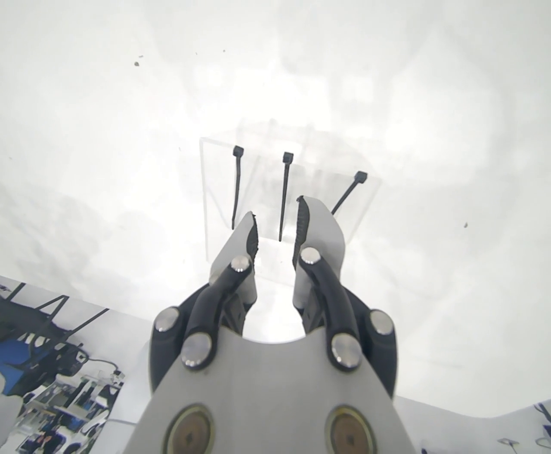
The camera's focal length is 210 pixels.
- Camera distance of the surface at (57, 167)?
- Approximately 19 centimetres.
- Which is the more distant of the surface at (73, 280) and the surface at (405, 80)?
- The surface at (73, 280).
- Work out which of the surface at (500, 25) and the surface at (168, 115) is closer to the camera.
- The surface at (500, 25).
- Estimate the camera's range to the surface at (467, 421).
- Approximately 122 centimetres.
